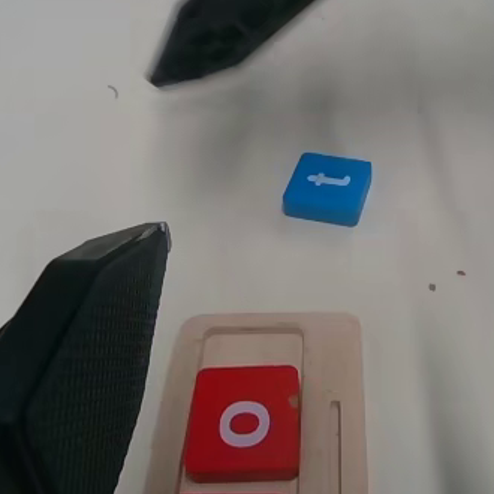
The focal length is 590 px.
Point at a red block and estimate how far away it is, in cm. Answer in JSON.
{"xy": [243, 416], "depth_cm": 16.6}
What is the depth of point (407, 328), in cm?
19.8
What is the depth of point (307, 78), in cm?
31.3
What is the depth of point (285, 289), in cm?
21.2
